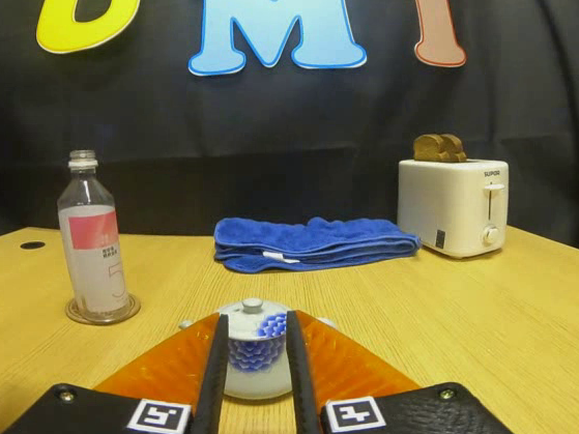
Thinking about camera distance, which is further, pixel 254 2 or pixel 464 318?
pixel 254 2

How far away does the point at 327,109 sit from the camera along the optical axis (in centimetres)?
65.1

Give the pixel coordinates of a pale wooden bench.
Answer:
(522, 330)

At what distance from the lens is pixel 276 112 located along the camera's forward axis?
0.645 metres

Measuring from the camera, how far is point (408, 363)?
24.6 cm

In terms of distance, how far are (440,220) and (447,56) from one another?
1.544 feet

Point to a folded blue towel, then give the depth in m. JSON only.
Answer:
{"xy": [309, 242], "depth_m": 0.551}

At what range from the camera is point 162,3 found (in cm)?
55.9

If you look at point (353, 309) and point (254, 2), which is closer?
point (353, 309)

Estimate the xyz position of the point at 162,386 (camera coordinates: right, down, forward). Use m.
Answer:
(-0.036, 0.060, 0.083)

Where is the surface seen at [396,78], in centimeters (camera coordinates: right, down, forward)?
(24.5, -33.6, 64.4)

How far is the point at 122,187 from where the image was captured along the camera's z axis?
0.662 metres

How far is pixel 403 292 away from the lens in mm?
396

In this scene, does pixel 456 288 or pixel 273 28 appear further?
pixel 273 28

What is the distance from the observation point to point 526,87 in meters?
0.600

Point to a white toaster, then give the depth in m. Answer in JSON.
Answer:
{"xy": [453, 206], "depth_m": 0.476}

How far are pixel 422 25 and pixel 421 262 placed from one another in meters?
0.608

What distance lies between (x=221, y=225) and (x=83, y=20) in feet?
2.076

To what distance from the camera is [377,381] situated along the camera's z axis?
91 millimetres

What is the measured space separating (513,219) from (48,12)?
1299 mm
